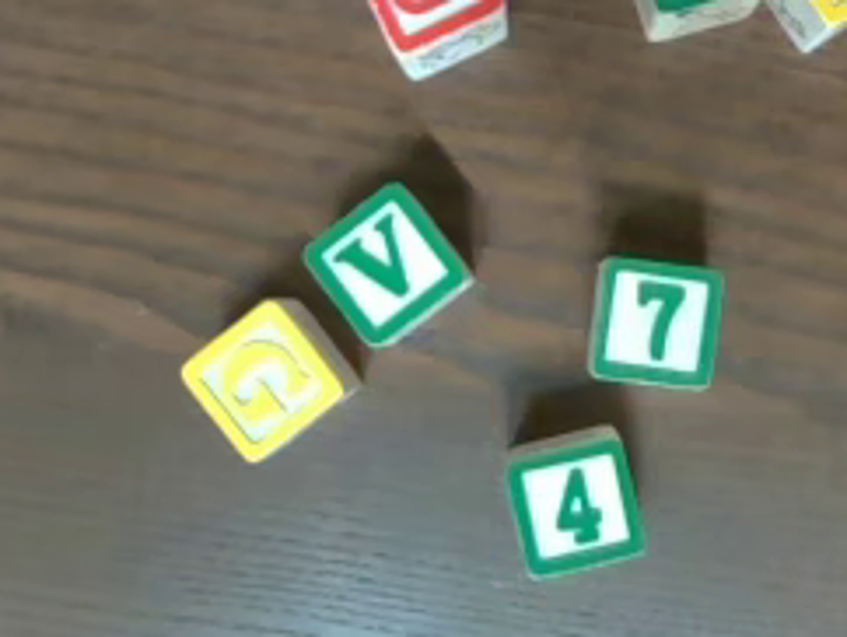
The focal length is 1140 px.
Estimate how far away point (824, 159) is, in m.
0.310
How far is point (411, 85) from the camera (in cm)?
30.8
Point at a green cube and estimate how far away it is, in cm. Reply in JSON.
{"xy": [659, 302], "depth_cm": 28.0}
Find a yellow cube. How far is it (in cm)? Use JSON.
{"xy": [271, 376], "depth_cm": 28.0}
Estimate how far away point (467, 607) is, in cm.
31.3
